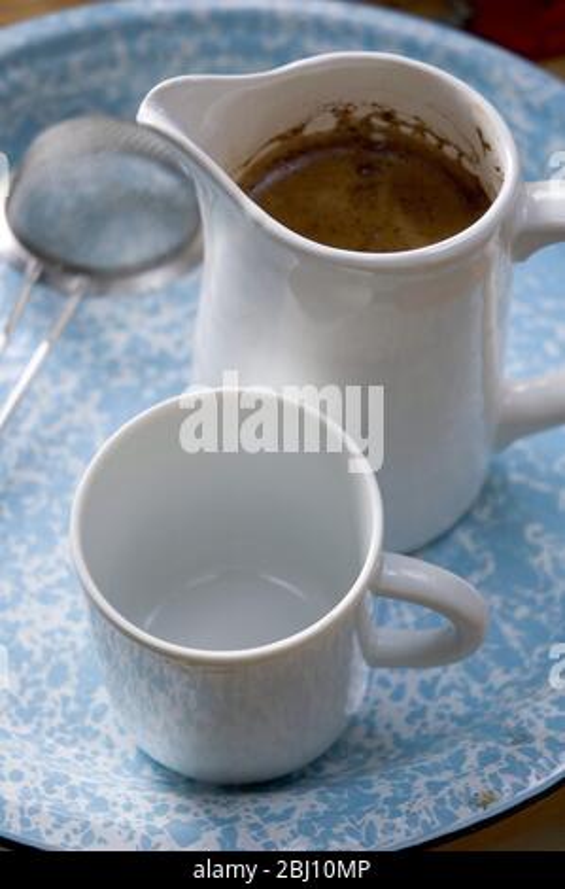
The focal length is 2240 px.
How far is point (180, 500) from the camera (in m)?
0.562
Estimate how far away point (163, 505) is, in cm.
55.9
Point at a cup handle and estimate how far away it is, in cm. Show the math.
Location: (428, 596)
Endpoints: (361, 619), (486, 611)
Apparent size = √((486 − 361)² + (619 − 611)²) = 125 px
True size ≈ 2.9 cm
Distance from the camera = focal length × true size ÷ apparent size = 2240 × 2.9 ÷ 125 = 52.0 cm
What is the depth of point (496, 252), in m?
0.523
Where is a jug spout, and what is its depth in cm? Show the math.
Location: (197, 118)
Endpoints: (159, 84), (237, 154)
Apparent size = √((237 − 159)² + (154 − 84)²) = 105 px
True size ≈ 2.5 cm
Distance from the camera = focal length × true size ÷ apparent size = 2240 × 2.5 ÷ 105 = 53.3 cm
